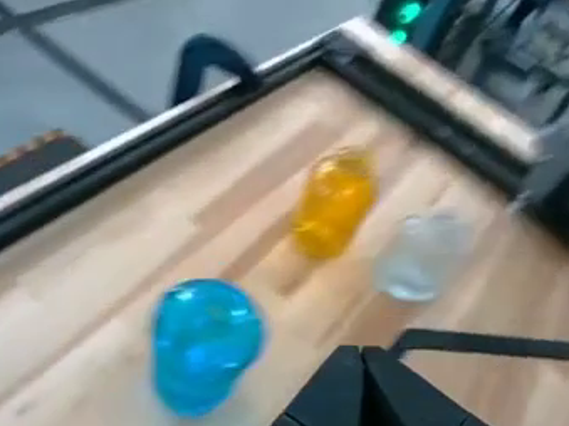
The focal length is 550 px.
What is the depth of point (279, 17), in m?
2.608
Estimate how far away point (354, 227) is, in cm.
49.8
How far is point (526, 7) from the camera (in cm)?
253.6
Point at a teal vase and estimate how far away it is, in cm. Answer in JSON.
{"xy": [202, 342], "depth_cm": 32.1}
